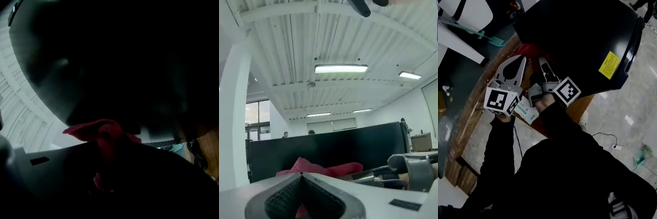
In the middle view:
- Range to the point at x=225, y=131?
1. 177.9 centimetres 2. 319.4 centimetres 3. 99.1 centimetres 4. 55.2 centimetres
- 4
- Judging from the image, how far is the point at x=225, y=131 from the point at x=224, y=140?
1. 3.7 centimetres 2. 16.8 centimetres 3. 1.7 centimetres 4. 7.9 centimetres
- 4
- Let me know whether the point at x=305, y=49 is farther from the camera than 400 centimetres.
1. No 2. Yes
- 1
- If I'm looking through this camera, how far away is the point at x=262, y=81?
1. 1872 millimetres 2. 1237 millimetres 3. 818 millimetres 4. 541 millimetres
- 1
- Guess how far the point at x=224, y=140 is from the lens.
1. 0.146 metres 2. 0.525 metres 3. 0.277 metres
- 2
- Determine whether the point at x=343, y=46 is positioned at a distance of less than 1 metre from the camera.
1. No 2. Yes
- 1
